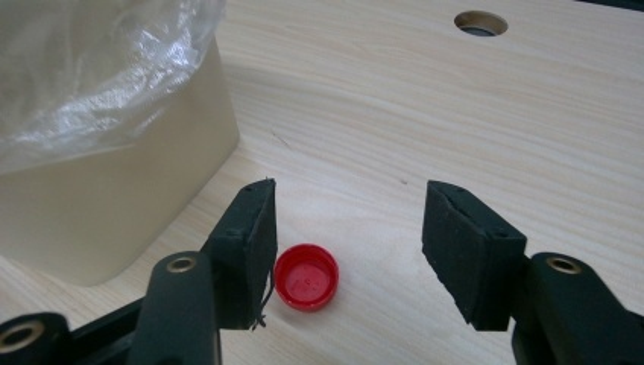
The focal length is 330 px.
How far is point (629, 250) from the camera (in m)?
0.18
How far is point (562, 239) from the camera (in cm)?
18.3
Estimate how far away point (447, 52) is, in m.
0.29
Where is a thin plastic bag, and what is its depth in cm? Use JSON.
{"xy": [101, 57], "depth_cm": 11.9}
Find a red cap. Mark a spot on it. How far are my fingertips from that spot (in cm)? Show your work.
Where the fingertips would meet: pixel (347, 201), depth ≈ 11.2 cm
Red cap: pixel (307, 272), depth ≈ 17.4 cm
Forward = object depth − fingertip depth = 17.4 − 11.2 = 6.2 cm
Right of the fingertips ≈ -1.6 cm
Down from the fingertips ≈ 4.1 cm
Straight-line distance = √(forward² + right² + down²) = √(6.2² + (-1.6)² + 4.1²) = 7.6 cm
